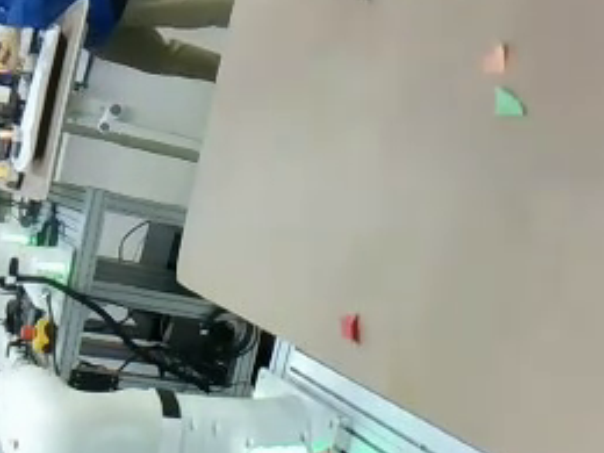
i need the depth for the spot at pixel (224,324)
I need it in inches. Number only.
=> 106.9
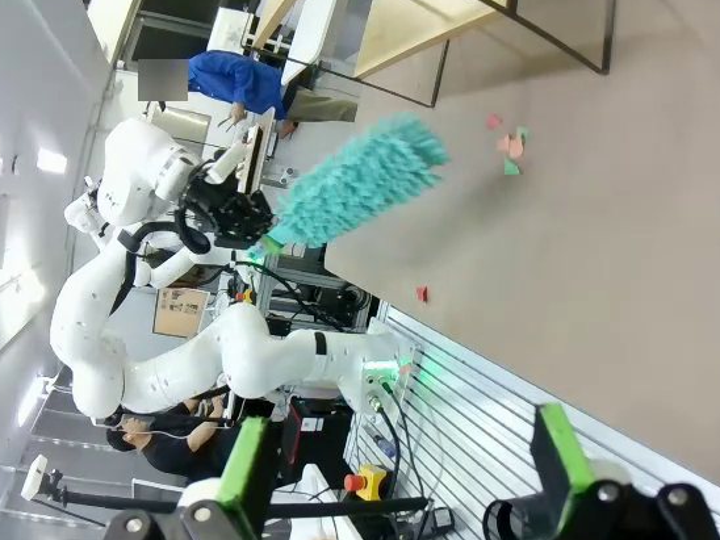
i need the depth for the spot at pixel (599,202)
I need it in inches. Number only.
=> 18.2
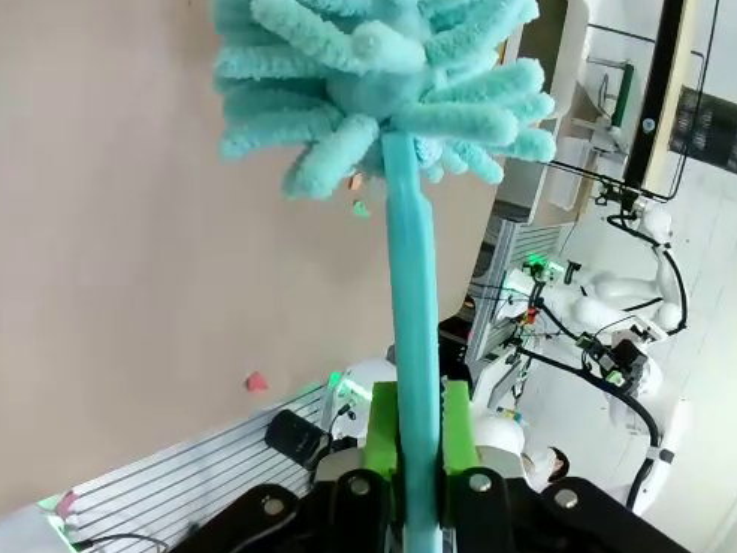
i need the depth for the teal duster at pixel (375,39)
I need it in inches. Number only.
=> 3.9
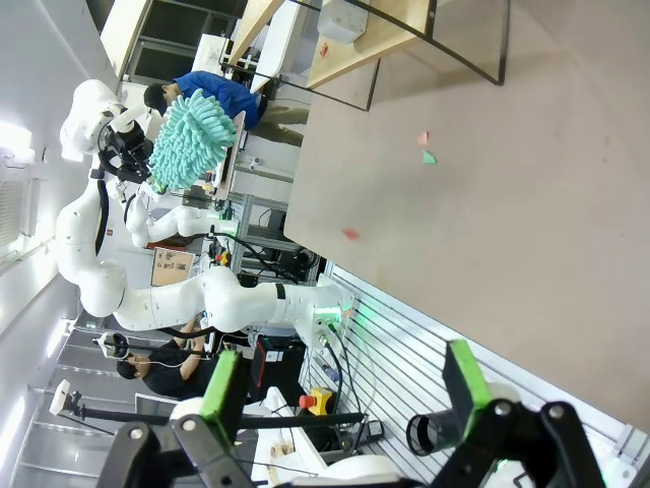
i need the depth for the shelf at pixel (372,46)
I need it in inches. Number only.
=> 19.7
